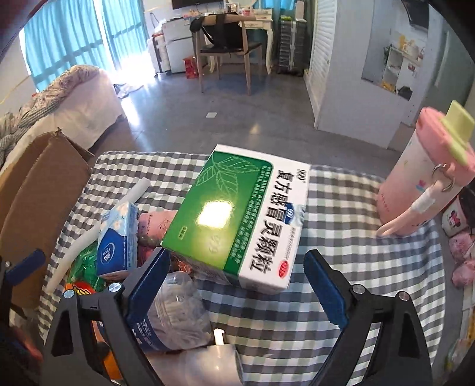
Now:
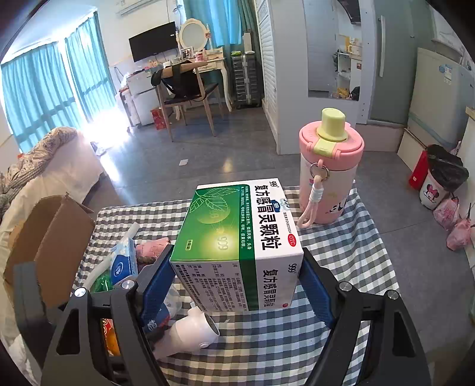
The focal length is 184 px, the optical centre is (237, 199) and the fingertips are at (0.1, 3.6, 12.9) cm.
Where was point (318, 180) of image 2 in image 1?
[438, 188]
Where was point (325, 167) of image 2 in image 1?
[452, 177]
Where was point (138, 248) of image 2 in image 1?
[143, 219]
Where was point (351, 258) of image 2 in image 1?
[418, 288]
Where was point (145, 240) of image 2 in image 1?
[156, 207]
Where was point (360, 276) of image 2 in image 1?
[420, 311]
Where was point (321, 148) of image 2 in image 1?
[458, 150]
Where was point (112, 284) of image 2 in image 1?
[97, 273]
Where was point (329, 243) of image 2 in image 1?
[402, 263]
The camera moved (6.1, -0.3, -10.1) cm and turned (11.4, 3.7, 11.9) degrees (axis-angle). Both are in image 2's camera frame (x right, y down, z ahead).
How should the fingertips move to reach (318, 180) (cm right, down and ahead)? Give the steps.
Match in image 1: (438, 188)
Lens distortion: too large to triangulate
Depth ≈ 19.1 cm
Right of the camera ≈ 9.0 cm
Down from the camera ≈ -2.2 cm
Offset = (right, down, depth) - fingertips = (9.0, -2.2, 19.1) - (0.1, 3.6, 12.9) = (8.9, -5.8, 6.2) cm
Is that point where the fingertips would close? no
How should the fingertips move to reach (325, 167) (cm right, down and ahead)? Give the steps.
Match in image 1: (452, 177)
Lens distortion: too large to triangulate
Depth ≈ 17.9 cm
Right of the camera ≈ 9.4 cm
Down from the camera ≈ -3.4 cm
Offset = (right, down, depth) - fingertips = (9.4, -3.4, 17.9) - (0.1, 3.6, 12.9) = (9.3, -7.0, 5.0) cm
Is that point where the fingertips would close? no
